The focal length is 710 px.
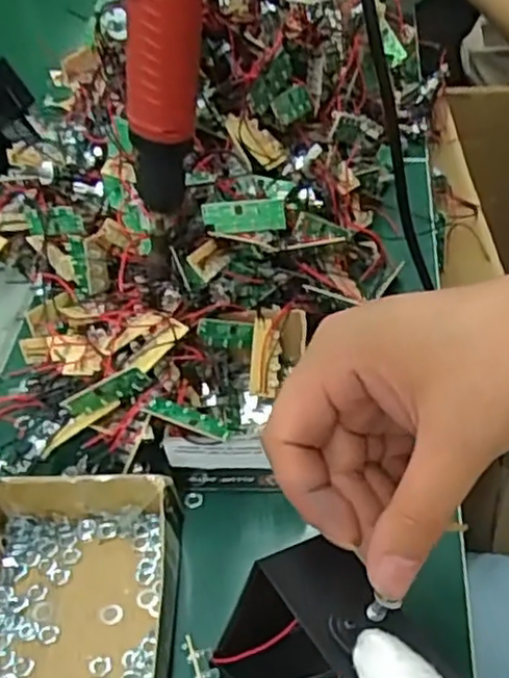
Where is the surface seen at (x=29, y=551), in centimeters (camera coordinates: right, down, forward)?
(-12.1, 11.8, 39.3)

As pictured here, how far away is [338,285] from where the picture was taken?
48.9 cm

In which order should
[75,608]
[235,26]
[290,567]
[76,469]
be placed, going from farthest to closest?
[235,26] > [76,469] > [75,608] > [290,567]

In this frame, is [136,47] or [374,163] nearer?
[136,47]

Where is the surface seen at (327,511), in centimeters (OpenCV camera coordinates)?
(2.7, 6.4, 25.4)

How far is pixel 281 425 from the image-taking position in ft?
0.84

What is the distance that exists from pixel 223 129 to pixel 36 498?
27.0 centimetres

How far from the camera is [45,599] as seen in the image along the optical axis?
1.225ft

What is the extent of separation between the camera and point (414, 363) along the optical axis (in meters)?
0.25

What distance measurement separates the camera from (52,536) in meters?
0.40

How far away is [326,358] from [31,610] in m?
0.23

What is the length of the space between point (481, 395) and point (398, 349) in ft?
0.11

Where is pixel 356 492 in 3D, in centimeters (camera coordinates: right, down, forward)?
(4.0, 6.1, 26.9)

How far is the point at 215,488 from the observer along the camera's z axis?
415mm

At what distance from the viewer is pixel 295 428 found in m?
0.26

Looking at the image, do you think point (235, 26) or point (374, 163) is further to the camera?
point (374, 163)

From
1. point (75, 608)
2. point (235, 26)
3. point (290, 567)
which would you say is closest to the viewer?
point (290, 567)

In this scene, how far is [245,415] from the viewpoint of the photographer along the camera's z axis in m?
0.45

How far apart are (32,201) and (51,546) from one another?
0.28 metres

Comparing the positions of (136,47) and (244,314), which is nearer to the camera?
(136,47)

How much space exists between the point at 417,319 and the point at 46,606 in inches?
9.89

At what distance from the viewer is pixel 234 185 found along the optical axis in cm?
48.0

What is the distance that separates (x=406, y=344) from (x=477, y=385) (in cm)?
2.9
